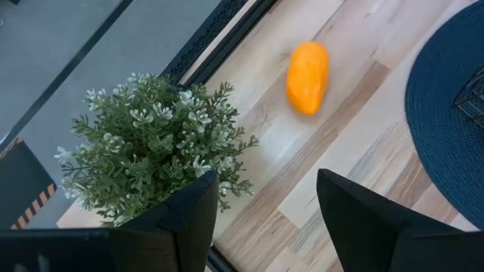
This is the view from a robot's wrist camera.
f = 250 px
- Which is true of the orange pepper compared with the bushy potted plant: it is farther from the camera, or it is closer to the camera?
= farther
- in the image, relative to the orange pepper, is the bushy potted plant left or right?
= left
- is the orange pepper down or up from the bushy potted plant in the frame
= up
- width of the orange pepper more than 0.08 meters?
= no
